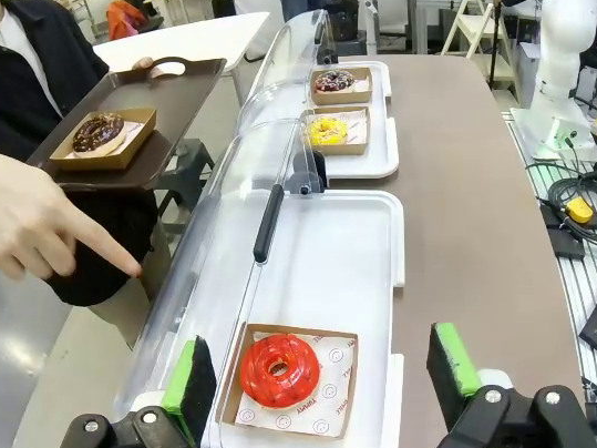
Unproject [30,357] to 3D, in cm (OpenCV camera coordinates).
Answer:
(-125.8, 63.5, 152.3)

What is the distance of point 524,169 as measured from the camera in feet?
2.179

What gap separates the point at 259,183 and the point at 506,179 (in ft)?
1.527

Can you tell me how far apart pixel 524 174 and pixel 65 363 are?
1.799m

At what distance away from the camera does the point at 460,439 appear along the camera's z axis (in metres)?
0.076

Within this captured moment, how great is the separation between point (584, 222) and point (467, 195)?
1.110ft

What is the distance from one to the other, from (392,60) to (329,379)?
87.1 centimetres

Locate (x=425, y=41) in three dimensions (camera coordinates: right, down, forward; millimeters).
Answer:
(796, -1123, 2228)

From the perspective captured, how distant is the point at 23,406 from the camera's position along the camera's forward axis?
1.347m

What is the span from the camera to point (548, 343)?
44.1 cm

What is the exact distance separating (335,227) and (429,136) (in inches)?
12.09

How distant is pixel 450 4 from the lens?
6.668 ft

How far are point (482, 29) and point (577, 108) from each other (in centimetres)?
107.7

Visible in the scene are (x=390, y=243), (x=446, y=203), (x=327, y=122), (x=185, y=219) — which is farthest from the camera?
(x=185, y=219)

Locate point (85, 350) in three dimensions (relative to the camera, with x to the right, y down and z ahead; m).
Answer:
(-0.922, 0.556, 1.520)

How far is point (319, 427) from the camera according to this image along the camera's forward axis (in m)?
0.414

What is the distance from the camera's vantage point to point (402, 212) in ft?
2.071

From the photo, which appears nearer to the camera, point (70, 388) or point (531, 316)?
point (531, 316)

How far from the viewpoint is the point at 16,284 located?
73.47 inches

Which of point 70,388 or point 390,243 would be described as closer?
point 390,243

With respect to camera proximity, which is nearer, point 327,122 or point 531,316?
point 531,316

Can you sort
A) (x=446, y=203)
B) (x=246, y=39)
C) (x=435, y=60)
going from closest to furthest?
(x=446, y=203) → (x=435, y=60) → (x=246, y=39)

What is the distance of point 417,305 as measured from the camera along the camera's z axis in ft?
1.691
